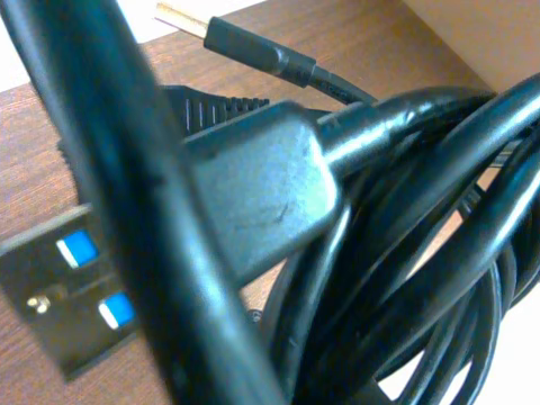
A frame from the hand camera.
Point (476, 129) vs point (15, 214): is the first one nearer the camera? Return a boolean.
true
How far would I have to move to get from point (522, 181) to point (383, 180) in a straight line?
28 mm
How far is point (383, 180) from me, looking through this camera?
72 mm
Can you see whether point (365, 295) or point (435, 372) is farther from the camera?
point (435, 372)
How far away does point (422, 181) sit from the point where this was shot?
67 mm
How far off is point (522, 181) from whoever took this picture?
69 mm
